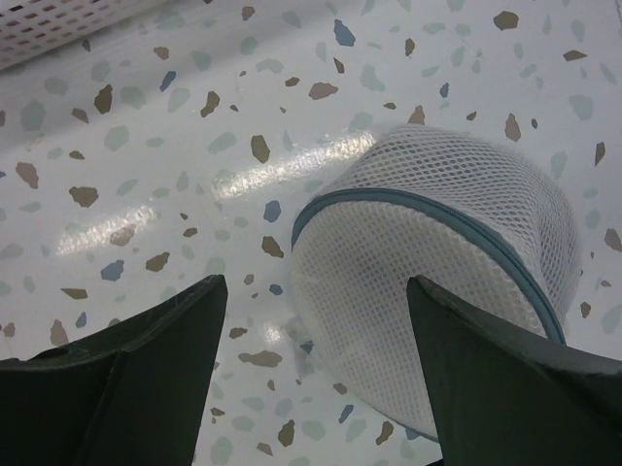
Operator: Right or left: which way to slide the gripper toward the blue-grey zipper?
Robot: Right.
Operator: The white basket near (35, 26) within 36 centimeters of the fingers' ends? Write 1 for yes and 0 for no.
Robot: 1
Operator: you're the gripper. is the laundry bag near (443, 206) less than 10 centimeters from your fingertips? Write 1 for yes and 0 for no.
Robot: 1
